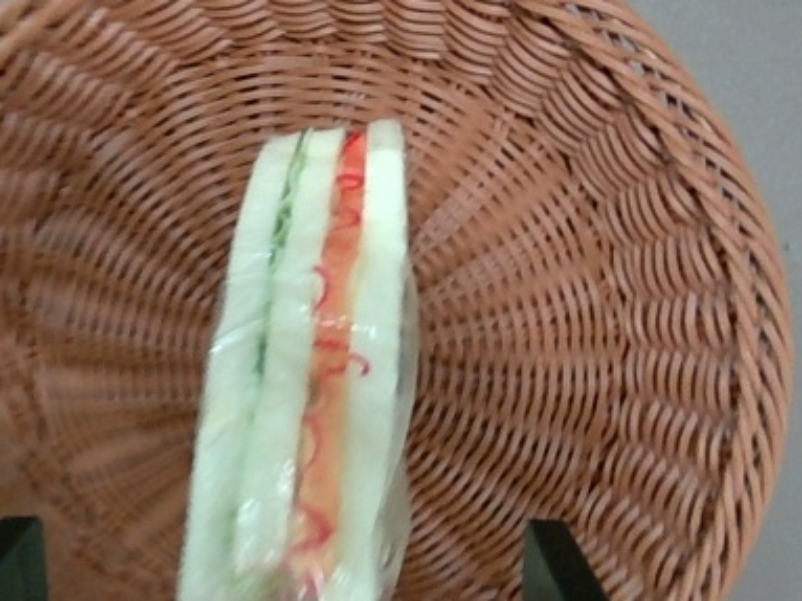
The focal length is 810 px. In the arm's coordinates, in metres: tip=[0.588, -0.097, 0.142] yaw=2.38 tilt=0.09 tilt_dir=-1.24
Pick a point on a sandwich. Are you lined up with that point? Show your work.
Sandwich: pixel (304, 407)
Where the gripper would land: (308, 478)
Error right in the picture ≈ -0.002 m
Error up in the picture ≈ 0.014 m
Picture right, in the arm's axes = (cos(yaw), sin(yaw)) = (cos(2.38), sin(2.38)) = (-0.724, 0.690)
Picture up, in the arm's axes = (-sin(yaw), cos(yaw)) = (-0.690, -0.724)
Move = error right × picture right + error up × picture up = -0.002 × (-0.724, 0.690) + 0.014 × (-0.690, -0.724) = (-0.008, -0.012) m
Target = tip + move = (0.588, -0.097) + (-0.008, -0.012) = (0.580, -0.109) m
Distance to move = √((-0.008)² + (-0.012)²) = 0.014 m
Lined up (within 0.02 m)? 0.014 < 0.02, so yes
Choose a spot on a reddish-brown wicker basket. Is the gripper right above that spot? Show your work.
Reddish-brown wicker basket: pixel (618, 283)
Where the gripper would land: (308, 478)
Error right in the picture ≈ 0.093 m
Error up in the picture ≈ 0.034 m
Picture right, in the arm's axes = (cos(yaw), sin(yaw)) = (cos(2.38), sin(2.38)) = (-0.724, 0.690)
Picture up, in the arm's axes = (-sin(yaw), cos(yaw)) = (-0.690, -0.724)
Move = error right × picture right + error up × picture up = 0.093 × (-0.724, 0.690) + 0.034 × (-0.690, -0.724) = (-0.091, 0.040) m
Target = tip + move = (0.588, -0.097) + (-0.091, 0.040) = (0.497, -0.057) m
Distance to move = √((-0.091)² + 0.040²) = 0.099 m
Lined up (within 0.02 m)? 0.099 ≥ 0.02, so no
